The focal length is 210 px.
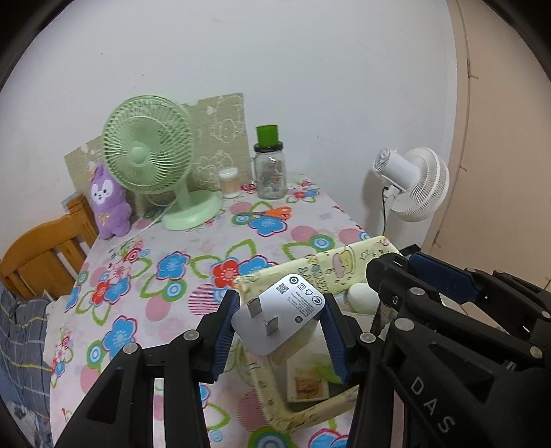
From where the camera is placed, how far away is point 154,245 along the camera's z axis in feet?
1.416

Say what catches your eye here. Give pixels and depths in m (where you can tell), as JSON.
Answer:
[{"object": "green desk fan", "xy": [151, 162], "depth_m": 0.320}, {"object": "small jar", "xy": [229, 182], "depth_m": 0.539}, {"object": "green-capped glass bottle", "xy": [270, 165]}, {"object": "floral tablecloth", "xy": [165, 276], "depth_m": 0.354}, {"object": "purple plush", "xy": [107, 202], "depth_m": 0.422}, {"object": "yellow fabric basket", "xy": [331, 265], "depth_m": 0.241}]

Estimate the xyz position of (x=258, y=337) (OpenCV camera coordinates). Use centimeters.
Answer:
(-0.9, 4.4, 9.1)

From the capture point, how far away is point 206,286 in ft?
1.092

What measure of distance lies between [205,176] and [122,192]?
0.252 metres

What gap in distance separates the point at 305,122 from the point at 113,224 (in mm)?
633

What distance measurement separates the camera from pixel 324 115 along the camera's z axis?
1.889ft

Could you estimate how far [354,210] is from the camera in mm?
851

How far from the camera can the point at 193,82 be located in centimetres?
40.8

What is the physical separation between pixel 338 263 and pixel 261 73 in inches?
21.26

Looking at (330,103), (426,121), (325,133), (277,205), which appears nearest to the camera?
(277,205)

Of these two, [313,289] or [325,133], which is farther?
[325,133]

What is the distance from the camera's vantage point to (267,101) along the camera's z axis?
1.658 feet

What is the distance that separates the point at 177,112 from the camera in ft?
0.952

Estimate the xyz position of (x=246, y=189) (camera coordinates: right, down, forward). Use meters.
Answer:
(-0.091, -0.150, 0.599)

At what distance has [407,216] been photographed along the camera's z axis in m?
0.627

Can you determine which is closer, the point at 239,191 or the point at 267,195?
the point at 267,195
